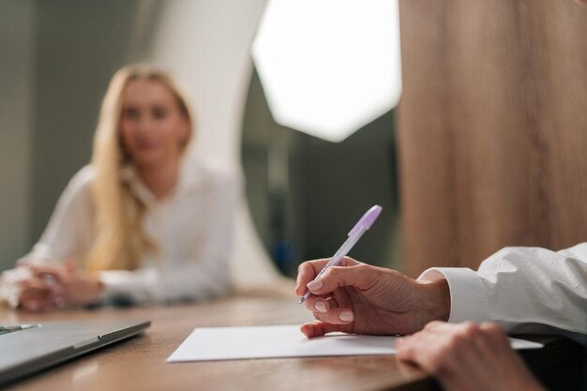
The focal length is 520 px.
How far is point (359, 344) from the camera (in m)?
0.512
